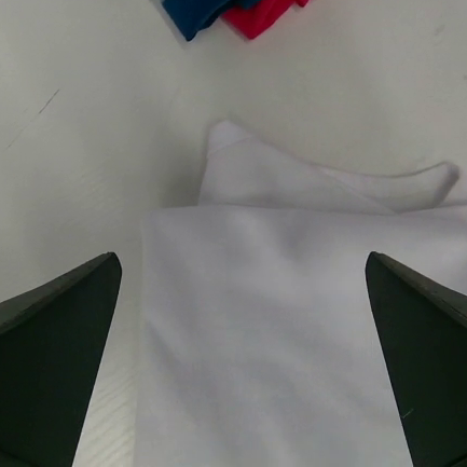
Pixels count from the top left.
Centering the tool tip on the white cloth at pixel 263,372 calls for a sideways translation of 0.6 inches to the right.
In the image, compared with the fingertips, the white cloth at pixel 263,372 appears lower.
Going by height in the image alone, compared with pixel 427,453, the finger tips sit higher.
